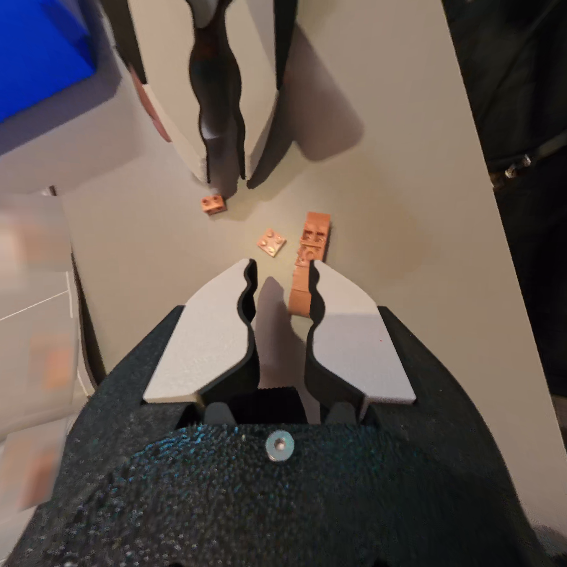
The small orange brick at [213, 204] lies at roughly seven inches from the camera.
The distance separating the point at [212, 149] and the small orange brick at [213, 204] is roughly two inches.
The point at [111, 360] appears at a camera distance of seven inches.
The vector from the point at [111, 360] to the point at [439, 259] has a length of ten inches.
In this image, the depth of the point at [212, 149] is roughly seven inches.
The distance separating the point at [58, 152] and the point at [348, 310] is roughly eleven inches.
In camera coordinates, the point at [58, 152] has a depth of eight inches.
